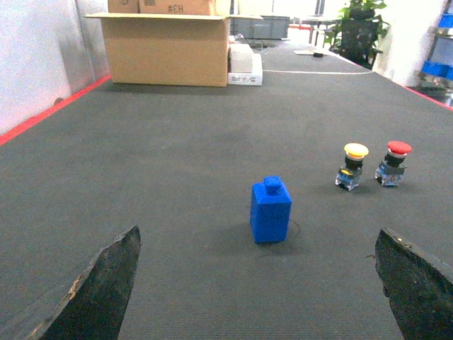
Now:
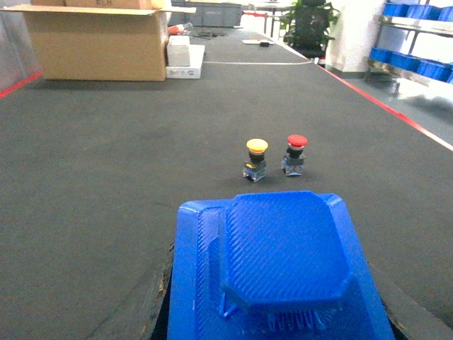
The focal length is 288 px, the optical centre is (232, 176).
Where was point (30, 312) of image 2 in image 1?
[138, 312]
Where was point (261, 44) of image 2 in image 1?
[315, 54]
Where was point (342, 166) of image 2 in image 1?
[443, 178]
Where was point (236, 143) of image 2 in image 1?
[315, 149]
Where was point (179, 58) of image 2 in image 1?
[241, 65]
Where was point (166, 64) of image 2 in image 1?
[229, 71]
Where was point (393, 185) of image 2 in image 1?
out of view
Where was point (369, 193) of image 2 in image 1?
out of view
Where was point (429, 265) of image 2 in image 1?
out of view
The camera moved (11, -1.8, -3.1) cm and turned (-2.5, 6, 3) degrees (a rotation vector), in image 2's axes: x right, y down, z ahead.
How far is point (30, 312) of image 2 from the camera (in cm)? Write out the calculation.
Same point in image 1: (138, 312)
Lens distortion: small
With the camera's turn undone = (138, 312) rotated by (2.5, -6, -3) degrees = (113, 307)
Shift in x = 113 - 30 = 83 px
Pixels from centre = 113 - 232 = -119 px
Depth = (focal length * move right - pixels from centre * move ahead) / shift = (288 * 11 - (-119) * (-3.1)) / 83 = (3168 - 368.9) / 83 = 2799.1 / 83 = 33.7 cm
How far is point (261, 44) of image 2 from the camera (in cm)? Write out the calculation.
Same point in image 1: (315, 54)
Lens distortion: small
With the camera's turn undone = (315, 54) rotated by (2.5, -6, -3) degrees = (278, 39)
Shift in x = 278 - 261 = 17 px
Pixels from centre = 278 - 232 = 46 px
Depth = (focal length * move right - pixels from centre * move ahead) / shift = (288 * 11 - 46 * (-3.1)) / 17 = (3168 - (-142.6)) / 17 = 3310.6 / 17 = 194.7 cm
